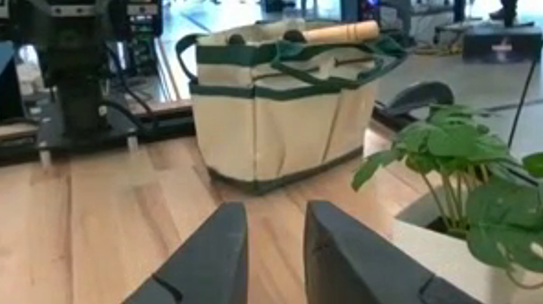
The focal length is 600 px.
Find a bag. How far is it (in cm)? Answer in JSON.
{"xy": [283, 94], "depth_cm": 54.1}
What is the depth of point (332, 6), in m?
5.490
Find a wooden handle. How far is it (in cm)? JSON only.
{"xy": [356, 32], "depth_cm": 58.4}
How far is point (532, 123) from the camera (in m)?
3.120
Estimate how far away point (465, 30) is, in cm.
463.8
